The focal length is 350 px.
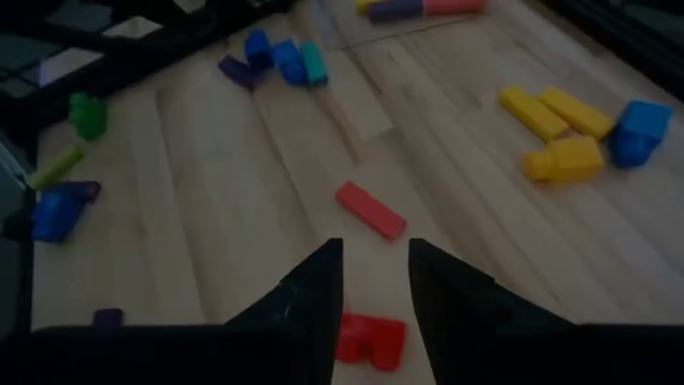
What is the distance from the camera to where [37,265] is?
16.70 inches

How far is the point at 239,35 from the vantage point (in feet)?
1.795

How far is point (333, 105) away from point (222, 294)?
0.840 feet

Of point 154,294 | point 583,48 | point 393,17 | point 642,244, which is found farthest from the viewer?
point 393,17

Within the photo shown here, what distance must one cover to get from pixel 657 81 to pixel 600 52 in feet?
0.214

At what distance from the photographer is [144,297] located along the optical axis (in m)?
0.373

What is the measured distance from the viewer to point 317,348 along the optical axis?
6.6 cm

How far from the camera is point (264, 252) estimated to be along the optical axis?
0.368 meters

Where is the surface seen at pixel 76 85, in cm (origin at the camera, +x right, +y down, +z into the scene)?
(-42.5, -17.2, 54.6)

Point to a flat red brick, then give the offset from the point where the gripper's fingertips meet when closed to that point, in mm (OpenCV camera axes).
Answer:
(372,209), offset (17, -3, 240)

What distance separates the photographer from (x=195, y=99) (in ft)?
1.643

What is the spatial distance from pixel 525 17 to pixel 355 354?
448 millimetres

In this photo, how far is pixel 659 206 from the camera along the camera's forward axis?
307mm

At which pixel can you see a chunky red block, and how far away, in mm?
(368,341), 280 mm

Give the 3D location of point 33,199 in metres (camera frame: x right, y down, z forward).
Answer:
(-0.427, 0.008, 0.474)

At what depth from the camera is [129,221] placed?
0.425 m

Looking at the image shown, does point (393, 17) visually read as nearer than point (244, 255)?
No

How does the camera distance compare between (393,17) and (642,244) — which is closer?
(642,244)

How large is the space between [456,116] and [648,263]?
0.724 feet
